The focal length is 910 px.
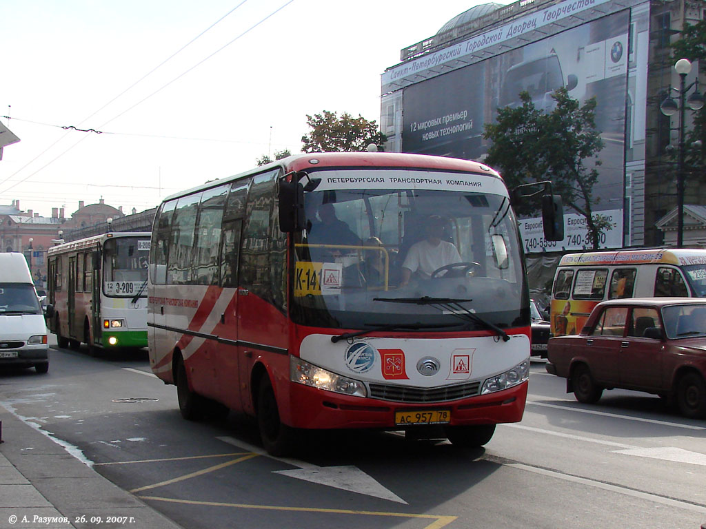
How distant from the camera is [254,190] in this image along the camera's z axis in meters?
9.70

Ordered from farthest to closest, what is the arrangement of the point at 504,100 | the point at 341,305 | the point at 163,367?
the point at 504,100, the point at 163,367, the point at 341,305

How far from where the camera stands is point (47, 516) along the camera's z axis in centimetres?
623

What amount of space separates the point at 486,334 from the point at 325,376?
1510 mm

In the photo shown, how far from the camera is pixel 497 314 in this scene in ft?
27.2

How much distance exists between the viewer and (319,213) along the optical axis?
8203mm

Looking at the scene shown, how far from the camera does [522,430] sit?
10.8m

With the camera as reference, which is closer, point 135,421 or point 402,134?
point 135,421

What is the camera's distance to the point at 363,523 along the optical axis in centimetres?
630

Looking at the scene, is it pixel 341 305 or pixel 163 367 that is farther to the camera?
pixel 163 367

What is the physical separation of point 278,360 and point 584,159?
41.2 metres

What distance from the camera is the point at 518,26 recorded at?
5491 centimetres

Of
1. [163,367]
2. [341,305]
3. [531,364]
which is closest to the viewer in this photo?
[341,305]

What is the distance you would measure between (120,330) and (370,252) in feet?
51.0

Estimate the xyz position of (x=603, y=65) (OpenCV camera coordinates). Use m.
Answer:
(12.76, -10.13, 46.25)

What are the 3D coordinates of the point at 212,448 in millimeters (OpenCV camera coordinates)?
(-1498, 1961, 9695)

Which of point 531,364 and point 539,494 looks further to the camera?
point 531,364

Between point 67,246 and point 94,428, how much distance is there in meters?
16.4

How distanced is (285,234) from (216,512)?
2.68 m

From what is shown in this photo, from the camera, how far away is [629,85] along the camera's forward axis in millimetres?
45594

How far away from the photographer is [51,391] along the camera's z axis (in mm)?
15898

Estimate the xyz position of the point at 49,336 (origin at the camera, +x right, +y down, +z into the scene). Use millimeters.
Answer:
(-12342, 2928, 36906)

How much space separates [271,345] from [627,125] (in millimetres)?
39640
